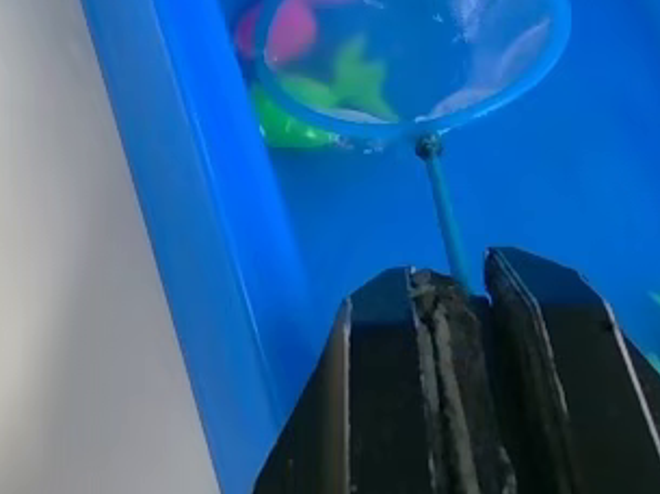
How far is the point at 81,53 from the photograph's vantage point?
222 mm

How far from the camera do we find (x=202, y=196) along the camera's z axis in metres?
0.132

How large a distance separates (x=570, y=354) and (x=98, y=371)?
0.148m

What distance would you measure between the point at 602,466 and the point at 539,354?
0.45 inches

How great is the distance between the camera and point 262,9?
20.1cm

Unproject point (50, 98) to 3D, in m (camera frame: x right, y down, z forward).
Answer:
(-0.069, -0.037, 0.216)

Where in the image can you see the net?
(410,35)

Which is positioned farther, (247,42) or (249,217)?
(247,42)

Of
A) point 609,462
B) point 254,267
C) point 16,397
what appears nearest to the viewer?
point 609,462

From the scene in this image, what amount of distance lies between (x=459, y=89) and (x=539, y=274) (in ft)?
0.332

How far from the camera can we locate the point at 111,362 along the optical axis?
19.7 cm

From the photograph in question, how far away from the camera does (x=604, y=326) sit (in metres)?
0.071

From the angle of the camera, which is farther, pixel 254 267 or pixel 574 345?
pixel 254 267

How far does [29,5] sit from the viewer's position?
0.223 metres

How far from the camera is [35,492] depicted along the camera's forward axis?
182 millimetres

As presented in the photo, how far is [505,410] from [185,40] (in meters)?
0.095

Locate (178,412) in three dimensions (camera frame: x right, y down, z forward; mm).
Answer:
(-35, 38, 198)

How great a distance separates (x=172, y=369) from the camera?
201mm
